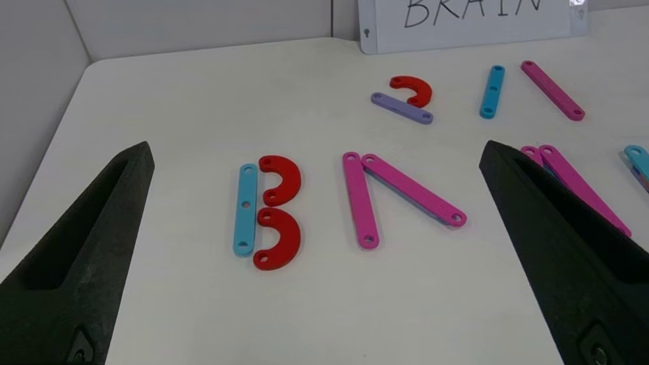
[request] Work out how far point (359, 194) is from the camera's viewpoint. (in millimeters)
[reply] 441 mm
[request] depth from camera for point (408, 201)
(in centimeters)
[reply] 44.5 cm
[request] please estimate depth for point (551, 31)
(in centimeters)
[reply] 64.5 cm
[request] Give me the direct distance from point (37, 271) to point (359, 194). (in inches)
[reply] 14.9 in
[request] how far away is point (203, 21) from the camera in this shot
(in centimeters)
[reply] 63.2 cm
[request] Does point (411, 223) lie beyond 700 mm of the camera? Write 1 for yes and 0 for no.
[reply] 0
